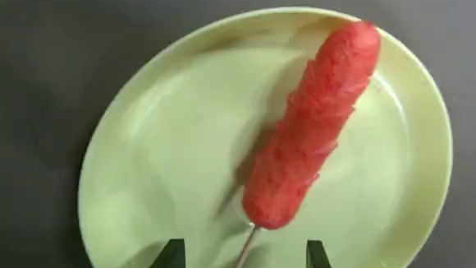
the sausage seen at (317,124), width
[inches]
1 in

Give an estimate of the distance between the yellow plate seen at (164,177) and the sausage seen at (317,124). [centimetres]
7 cm

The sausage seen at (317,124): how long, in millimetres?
91 mm

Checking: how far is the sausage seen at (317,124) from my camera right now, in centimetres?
12 cm

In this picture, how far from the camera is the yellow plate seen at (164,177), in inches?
6 in

